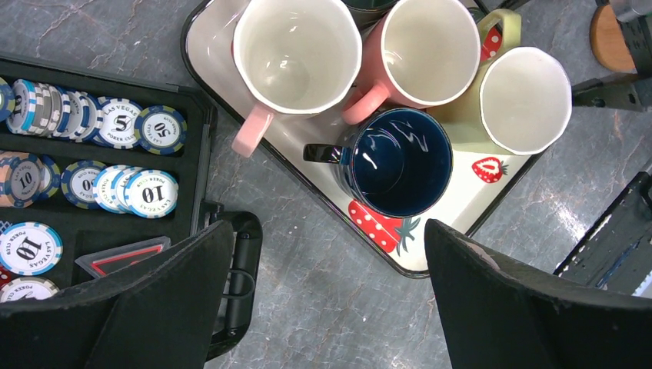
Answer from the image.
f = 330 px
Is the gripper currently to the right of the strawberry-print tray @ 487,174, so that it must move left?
Nope
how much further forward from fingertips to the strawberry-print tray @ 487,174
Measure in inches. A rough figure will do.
7 inches
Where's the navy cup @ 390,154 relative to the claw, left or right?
Right
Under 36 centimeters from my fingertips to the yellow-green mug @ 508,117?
Yep
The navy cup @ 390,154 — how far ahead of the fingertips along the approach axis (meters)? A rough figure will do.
0.16 meters
